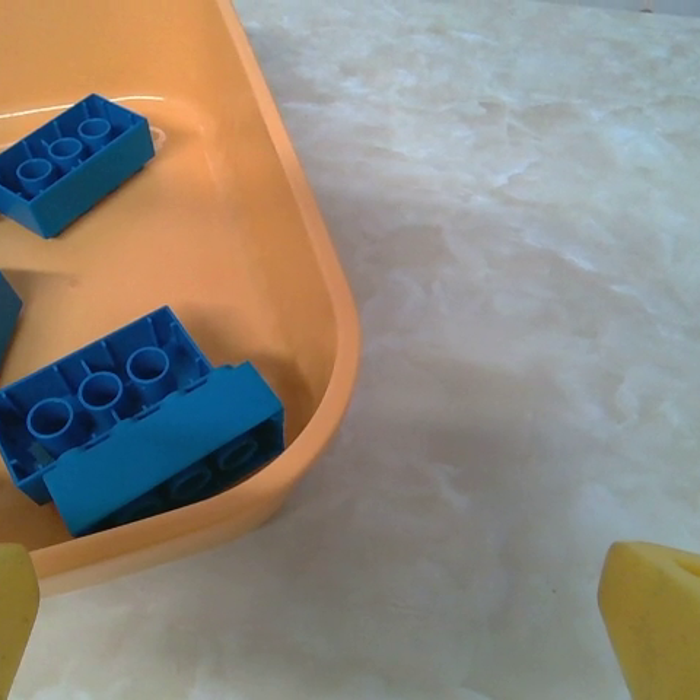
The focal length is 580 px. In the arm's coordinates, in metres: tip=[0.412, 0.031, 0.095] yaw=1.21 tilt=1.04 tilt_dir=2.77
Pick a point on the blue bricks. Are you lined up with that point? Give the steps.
Blue bricks: pixel (70, 159)
Going straight down, the gripper lands at: (311, 643)
Gap right in the image: about -0.097 m
Gap up in the image: about 0.169 m
Image right, in the arm's axes = (cos(yaw), sin(yaw)) = (cos(1.21), sin(1.21)) = (0.353, 0.936)
Image up, in the arm's axes = (-sin(yaw), cos(yaw)) = (-0.936, 0.353)
Move = gap right * image right + gap up * image up = -0.097 * (0.353, 0.936) + 0.169 * (-0.936, 0.353) = (-0.192, -0.031) m
Goal = tip + move = (0.412, 0.031) + (-0.192, -0.031) = (0.220, 0.000) m
Distance to move = sqrt((-0.192)^2 + (-0.031)^2) = 0.194 m
Lined up (within 0.02 m)? 0.194 >= 0.02, so no
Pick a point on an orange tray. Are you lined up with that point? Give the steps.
Orange tray: pixel (288, 219)
Going straight down, the gripper lands at: (311, 643)
Gap right in the image: about -0.009 m
Gap up in the image: about 0.109 m
Image right, in the arm's axes = (cos(yaw), sin(yaw)) = (cos(1.21), sin(1.21)) = (0.353, 0.936)
Image up, in the arm's axes = (-sin(yaw), cos(yaw)) = (-0.936, 0.353)
Move = gap right * image right + gap up * image up = -0.009 * (0.353, 0.936) + 0.109 * (-0.936, 0.353) = (-0.105, 0.030) m
Goal = tip + move = (0.412, 0.031) + (-0.105, 0.030) = (0.307, 0.061) m
Distance to move = sqrt((-0.105)^2 + 0.030^2) = 0.109 m
Lined up (within 0.02 m)? 0.109 >= 0.02, so no
